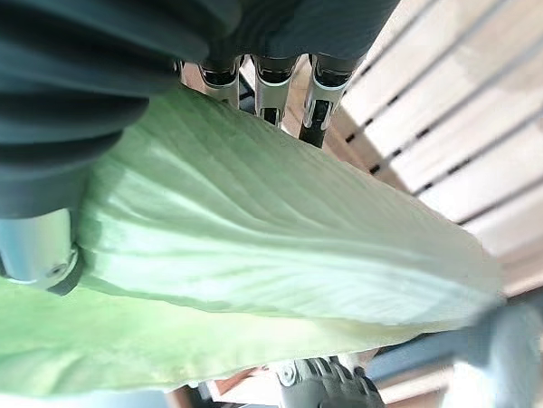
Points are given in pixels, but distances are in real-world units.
distance between the point at column 143, row 339 and the point at column 339, row 266 ... 3.4 inches
distance between the point at column 367, row 335 and the point at column 337, row 345 ... 0.6 inches
distance between the point at column 269, row 342 and the point at column 344, row 46 ... 4.6 inches
nearer of the point at column 269, row 342 and the point at column 339, row 266 ... The point at column 339, row 266
the point at column 143, row 339 camera depth ... 4.5 inches
the point at column 344, row 46 observed depth ... 3.2 inches
viewer distance to the point at column 337, row 345 ... 5.3 inches
